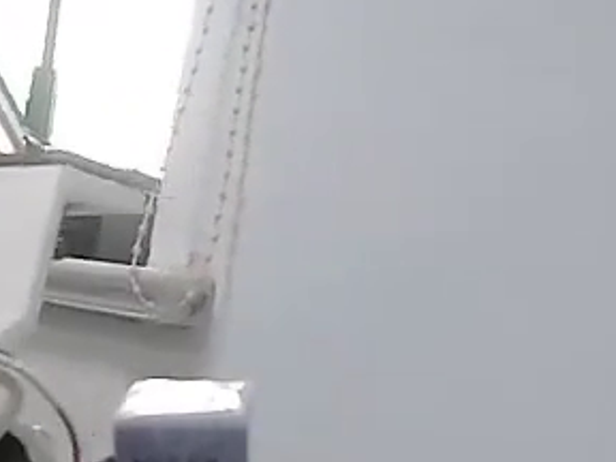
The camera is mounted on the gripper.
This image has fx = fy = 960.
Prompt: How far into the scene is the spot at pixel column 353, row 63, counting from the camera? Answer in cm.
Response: It's about 54.3 cm away.

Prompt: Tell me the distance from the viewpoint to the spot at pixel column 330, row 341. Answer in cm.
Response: The depth is 51.1 cm.

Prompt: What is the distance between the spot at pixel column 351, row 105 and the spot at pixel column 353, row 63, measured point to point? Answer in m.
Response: The distance is about 0.025 m.

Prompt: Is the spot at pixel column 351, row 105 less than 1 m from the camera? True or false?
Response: true

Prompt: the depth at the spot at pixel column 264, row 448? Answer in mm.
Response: That's 528 mm.

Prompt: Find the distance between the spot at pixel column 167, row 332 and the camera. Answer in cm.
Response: Approximately 59.3 cm.

